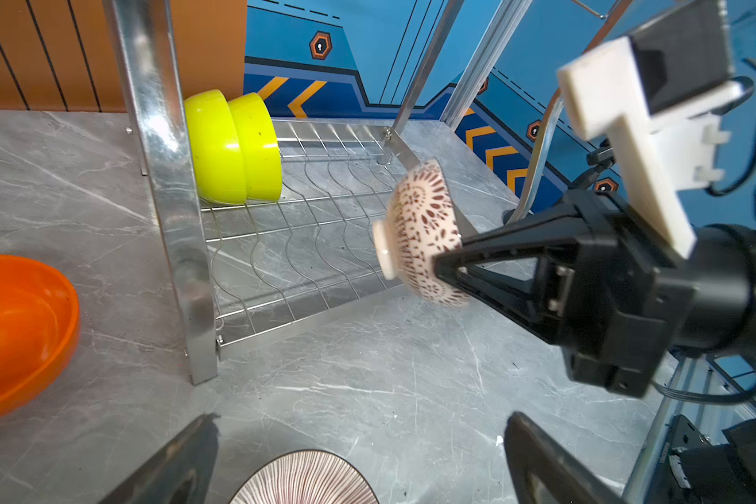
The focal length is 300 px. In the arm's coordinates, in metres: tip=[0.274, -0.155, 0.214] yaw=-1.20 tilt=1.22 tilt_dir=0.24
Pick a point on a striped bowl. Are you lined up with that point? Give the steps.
Striped bowl: pixel (300, 497)
Spot straight below the gripper: (282, 491)
Error right in the image ≈ 0.014 m
Error up in the image ≈ -0.001 m
Image right, in the arm's axes = (cos(yaw), sin(yaw)) = (cos(-1.20), sin(-1.20)) = (0.362, -0.932)
Image up, in the arm's axes = (-sin(yaw), cos(yaw)) = (0.932, 0.362)
Move = error right × image right + error up × image up = 0.014 × (0.362, -0.932) + (-0.001) × (0.932, 0.362) = (0.004, -0.013) m
Target = tip + move = (0.274, -0.155) + (0.004, -0.013) = (0.278, -0.168) m
Length of the move = √(0.004² + (-0.013)²) = 0.014 m
Lined up (within 0.02 m)? 0.014 < 0.02, so yes
